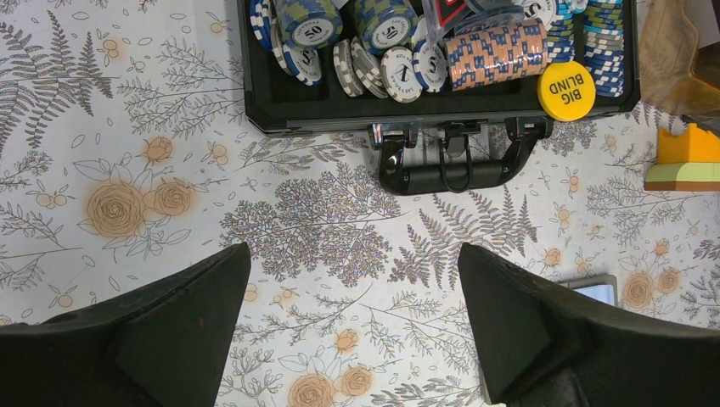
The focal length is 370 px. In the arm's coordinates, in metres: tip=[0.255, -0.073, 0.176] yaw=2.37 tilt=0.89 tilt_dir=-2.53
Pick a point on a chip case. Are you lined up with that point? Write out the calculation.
Chip case: at (441, 166)
Going straight down, the gripper lands at: (314, 228)
Gap right in the image ≈ 0.103 m
Gap up in the image ≈ 0.053 m
Image right, in the arm's axes = (cos(yaw), sin(yaw)) = (cos(2.37), sin(2.37)) = (-0.717, 0.697)
Image up, in the arm's axes = (-sin(yaw), cos(yaw)) = (-0.697, -0.717)
Move = gap right * image right + gap up * image up = 0.103 * (-0.717, 0.697) + 0.053 * (-0.697, -0.717) = (-0.111, 0.034) m
Goal = tip + move = (0.255, -0.073) + (-0.111, 0.034) = (0.144, -0.039) m
Length of the move = sqrt((-0.111)^2 + 0.034^2) = 0.116 m
Lined up (within 0.02 m)? 0.116 >= 0.02, so no
